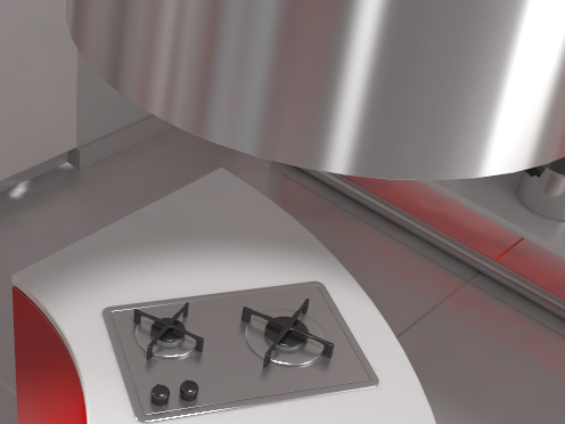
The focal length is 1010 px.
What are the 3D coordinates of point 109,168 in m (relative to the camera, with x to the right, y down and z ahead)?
(-0.66, -0.17, 3.85)

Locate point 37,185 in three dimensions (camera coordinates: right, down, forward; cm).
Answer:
(-91, -10, 369)

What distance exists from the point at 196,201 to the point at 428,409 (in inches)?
28.4

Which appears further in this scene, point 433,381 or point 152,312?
point 433,381

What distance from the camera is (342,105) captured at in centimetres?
91

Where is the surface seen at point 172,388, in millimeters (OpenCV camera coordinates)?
(-192, 308, 1743)

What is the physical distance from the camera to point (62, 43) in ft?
11.4

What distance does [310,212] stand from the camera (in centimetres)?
379

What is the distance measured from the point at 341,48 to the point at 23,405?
149 cm

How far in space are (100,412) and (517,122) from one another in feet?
3.25

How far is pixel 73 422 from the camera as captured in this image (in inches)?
74.1

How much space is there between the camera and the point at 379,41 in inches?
34.2

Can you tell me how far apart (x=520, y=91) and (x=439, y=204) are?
305 centimetres

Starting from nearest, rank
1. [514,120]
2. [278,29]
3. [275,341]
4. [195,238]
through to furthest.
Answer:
[278,29] → [514,120] → [275,341] → [195,238]

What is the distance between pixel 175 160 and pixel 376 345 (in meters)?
2.17

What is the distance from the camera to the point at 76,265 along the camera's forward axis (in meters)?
1.99

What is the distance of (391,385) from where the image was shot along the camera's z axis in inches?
72.2

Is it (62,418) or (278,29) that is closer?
(278,29)

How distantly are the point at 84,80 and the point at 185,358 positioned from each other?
2.04 meters

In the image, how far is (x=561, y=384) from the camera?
3.21 meters

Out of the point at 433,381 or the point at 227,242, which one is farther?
the point at 433,381

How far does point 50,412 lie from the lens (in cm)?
201

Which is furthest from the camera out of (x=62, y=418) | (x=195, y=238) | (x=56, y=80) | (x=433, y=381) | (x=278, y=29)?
(x=56, y=80)
